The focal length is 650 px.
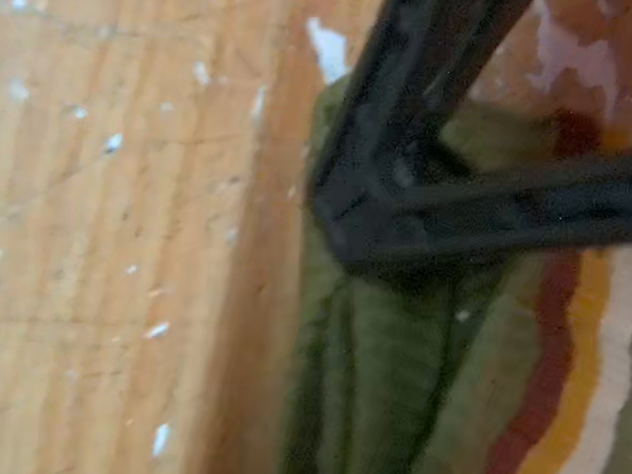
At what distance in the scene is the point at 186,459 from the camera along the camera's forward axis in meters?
0.10

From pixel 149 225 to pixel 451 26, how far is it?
51mm

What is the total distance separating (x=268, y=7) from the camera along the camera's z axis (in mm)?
107

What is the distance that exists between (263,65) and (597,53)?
0.08 m

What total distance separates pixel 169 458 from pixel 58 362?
0.02m

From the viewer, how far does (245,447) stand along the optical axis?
0.342 ft

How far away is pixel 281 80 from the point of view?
4.23 inches

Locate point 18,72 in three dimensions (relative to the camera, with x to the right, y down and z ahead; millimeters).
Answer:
(-41, -21, 92)

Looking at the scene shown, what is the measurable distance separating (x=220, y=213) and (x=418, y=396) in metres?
0.04

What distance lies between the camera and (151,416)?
99mm

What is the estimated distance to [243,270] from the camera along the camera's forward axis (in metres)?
0.10

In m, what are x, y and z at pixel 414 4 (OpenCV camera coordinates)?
(0.012, -0.027, 0.080)

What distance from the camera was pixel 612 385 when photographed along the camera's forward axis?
128mm

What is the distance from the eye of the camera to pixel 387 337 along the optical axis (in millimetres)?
109

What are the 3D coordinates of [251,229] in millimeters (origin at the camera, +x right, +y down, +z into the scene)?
(-10, -1, 105)

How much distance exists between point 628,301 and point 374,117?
2.93 inches

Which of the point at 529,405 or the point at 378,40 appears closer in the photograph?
the point at 378,40

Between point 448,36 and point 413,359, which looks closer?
point 448,36

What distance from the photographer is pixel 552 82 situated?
131mm
